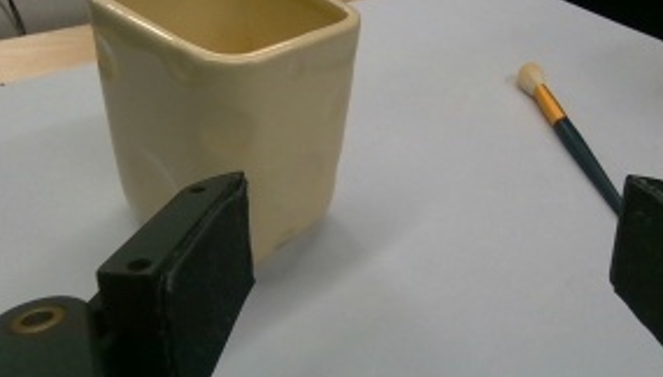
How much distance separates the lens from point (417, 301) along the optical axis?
0.789 feet

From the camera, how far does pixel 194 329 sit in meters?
0.078

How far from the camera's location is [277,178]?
21.2 cm

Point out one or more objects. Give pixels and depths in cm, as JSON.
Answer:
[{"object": "cup", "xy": [226, 84], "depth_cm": 17.2}]

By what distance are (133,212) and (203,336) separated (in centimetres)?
19.4

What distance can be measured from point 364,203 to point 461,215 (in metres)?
0.058

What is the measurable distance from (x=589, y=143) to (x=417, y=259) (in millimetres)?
201

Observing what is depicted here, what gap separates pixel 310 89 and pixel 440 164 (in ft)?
0.507

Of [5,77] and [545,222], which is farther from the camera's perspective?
[5,77]

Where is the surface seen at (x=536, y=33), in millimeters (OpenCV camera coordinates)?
(218, -165, 520)

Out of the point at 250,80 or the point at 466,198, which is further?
the point at 466,198

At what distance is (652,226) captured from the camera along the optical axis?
0.278 feet

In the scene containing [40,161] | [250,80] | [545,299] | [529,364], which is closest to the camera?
[250,80]

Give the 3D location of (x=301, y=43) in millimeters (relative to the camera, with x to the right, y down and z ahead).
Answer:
(-10, -52, 183)

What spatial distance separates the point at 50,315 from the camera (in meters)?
0.071

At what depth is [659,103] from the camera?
0.431 m

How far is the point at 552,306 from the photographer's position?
246 mm

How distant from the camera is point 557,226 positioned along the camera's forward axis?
292 mm
